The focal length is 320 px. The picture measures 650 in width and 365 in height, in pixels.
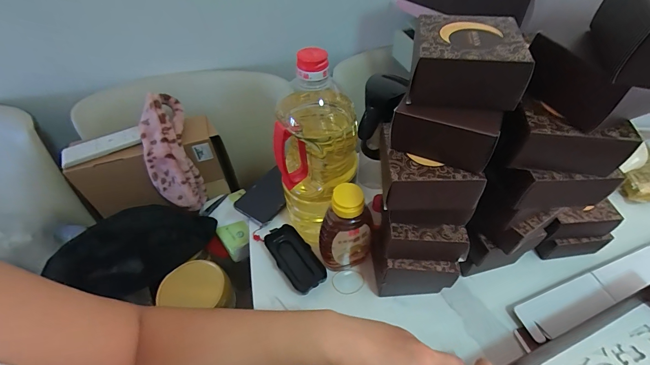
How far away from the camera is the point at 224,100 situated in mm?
792

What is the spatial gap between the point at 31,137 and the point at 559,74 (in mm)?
873

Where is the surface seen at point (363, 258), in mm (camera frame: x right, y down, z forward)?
(58, 113, 478)

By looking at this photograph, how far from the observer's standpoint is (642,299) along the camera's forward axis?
41.8 cm

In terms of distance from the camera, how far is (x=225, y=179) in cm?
67.9

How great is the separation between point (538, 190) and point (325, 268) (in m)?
0.287

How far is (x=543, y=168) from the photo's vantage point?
0.293 metres

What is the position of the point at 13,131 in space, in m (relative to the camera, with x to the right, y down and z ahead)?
(-0.624, -0.103, 0.640)

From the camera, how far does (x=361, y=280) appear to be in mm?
466

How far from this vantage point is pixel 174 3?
1.362 ft

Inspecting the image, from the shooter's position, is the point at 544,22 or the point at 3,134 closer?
the point at 544,22

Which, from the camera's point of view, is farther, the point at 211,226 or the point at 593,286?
the point at 211,226

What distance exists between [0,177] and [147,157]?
1.367 feet

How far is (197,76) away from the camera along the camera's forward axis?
70.8 centimetres

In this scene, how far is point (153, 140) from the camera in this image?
0.562 metres

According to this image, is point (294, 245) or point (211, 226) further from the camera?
point (211, 226)

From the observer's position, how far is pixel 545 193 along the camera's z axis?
0.304 metres

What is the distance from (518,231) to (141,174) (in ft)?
1.996

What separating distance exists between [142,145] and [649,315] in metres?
0.799

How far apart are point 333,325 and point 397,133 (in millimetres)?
198

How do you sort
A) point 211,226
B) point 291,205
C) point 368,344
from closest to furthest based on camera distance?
point 368,344 < point 291,205 < point 211,226

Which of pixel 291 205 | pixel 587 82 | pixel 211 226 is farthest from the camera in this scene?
pixel 211 226

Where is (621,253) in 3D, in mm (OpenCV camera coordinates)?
(440, 106, 473)
